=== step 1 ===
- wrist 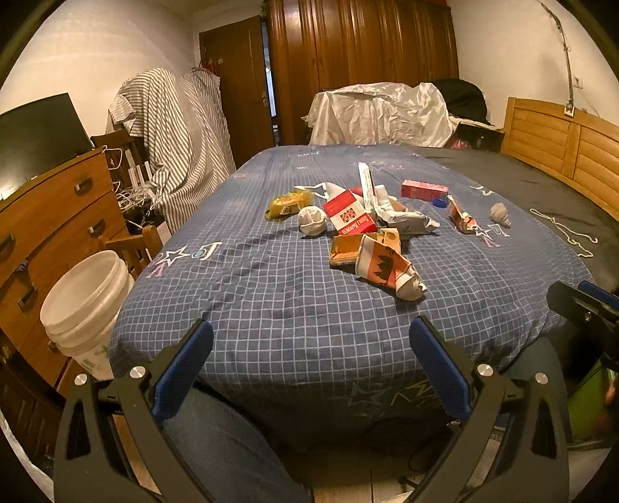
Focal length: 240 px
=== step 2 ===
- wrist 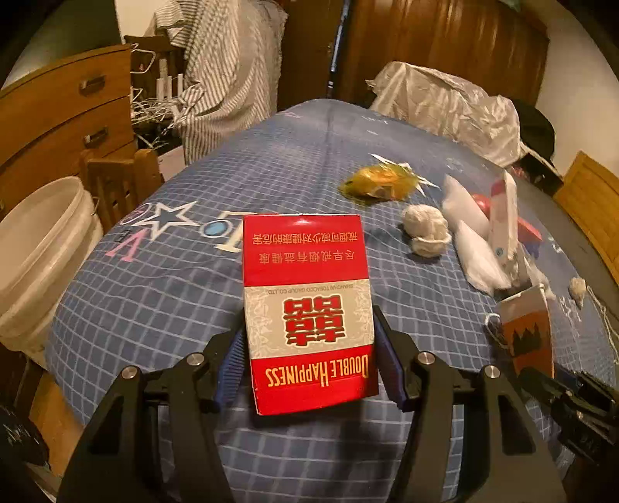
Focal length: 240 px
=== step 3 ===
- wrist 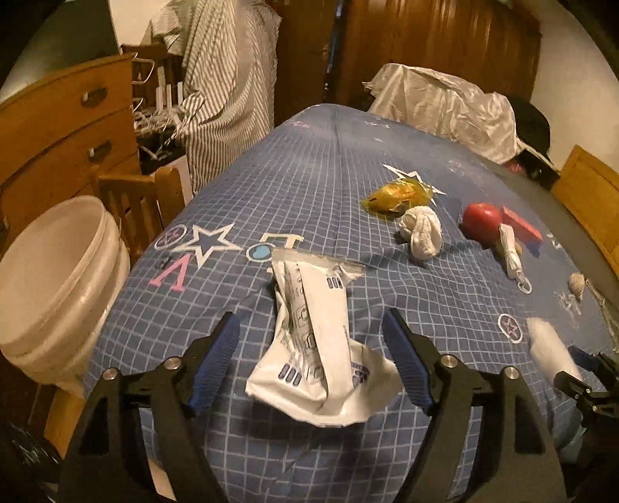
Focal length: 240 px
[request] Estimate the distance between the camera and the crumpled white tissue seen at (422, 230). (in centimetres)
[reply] About 23.5 cm from the camera.
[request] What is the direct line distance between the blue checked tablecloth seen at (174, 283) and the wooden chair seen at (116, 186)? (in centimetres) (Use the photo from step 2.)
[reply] About 32.8 cm, straight-line.
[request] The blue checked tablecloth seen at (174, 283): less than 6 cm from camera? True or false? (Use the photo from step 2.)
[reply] False
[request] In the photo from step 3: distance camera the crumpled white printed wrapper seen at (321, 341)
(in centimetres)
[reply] Around 10.9 cm.
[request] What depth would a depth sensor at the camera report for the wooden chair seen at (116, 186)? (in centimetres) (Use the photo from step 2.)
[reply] Roughly 29.8 cm from the viewpoint.
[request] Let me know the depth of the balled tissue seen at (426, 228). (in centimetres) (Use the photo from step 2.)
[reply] Maybe 22.0 cm.
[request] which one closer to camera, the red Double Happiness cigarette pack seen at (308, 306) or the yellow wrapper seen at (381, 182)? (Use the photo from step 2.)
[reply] Pretty sure it's the red Double Happiness cigarette pack.
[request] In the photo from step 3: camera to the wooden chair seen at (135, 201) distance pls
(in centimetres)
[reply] The depth is 31.7 cm.
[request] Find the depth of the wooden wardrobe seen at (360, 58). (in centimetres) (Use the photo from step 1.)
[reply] I'd say 162.4 cm.
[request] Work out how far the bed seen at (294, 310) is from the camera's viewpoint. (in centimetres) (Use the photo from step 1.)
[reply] About 26.3 cm.
